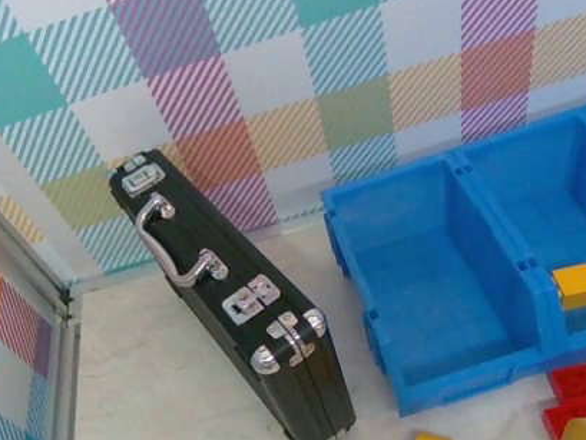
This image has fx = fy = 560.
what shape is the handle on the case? it's a curved bar that arches between two mounts.
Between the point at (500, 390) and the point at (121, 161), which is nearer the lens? the point at (500, 390)
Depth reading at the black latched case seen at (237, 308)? approx. 42.1 centimeters
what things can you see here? there's a black case with silver fittings, blue plastic bins, some red and yellow pieces, and a colorful checkered wall.
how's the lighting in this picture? bright and fairly even
